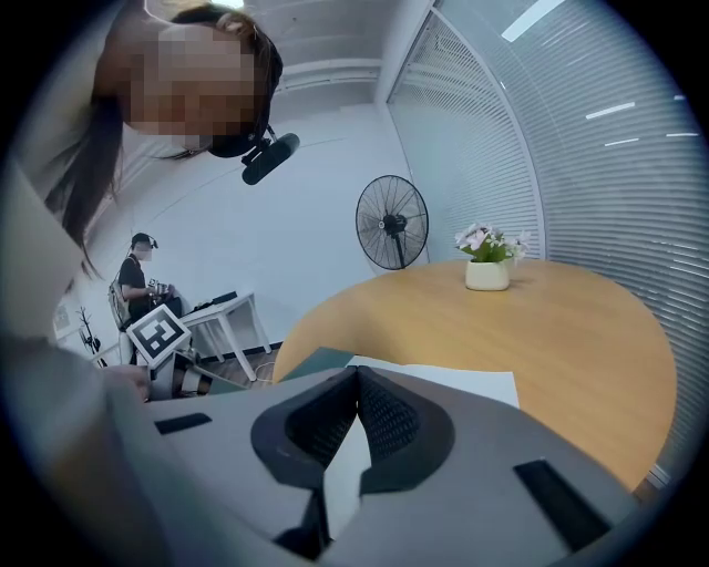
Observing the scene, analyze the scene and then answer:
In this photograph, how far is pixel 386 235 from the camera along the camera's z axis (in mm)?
1400

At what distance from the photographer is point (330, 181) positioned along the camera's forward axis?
62.16 inches

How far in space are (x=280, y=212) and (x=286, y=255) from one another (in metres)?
0.461

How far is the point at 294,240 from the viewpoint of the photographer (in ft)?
5.447

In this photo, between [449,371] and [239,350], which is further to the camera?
[239,350]

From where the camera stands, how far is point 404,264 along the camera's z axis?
1.424 meters

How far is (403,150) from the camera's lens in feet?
4.457

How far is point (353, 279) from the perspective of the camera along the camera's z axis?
181.0cm

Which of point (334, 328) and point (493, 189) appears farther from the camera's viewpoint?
point (493, 189)

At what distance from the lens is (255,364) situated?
63.75 inches

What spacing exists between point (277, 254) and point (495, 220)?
1862 millimetres

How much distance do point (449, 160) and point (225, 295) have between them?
233.0cm

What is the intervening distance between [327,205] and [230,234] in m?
1.116

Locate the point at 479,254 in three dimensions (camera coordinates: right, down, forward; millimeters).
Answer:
(326, -80, 389)

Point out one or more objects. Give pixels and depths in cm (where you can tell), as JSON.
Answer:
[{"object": "person", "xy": [137, 277]}, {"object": "white page", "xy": [443, 380]}, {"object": "white table", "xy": [222, 316], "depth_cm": 118.1}]

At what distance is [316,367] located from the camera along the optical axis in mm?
277

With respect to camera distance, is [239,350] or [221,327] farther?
[221,327]

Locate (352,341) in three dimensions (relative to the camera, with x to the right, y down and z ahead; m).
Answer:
(-0.010, 0.122, 0.343)
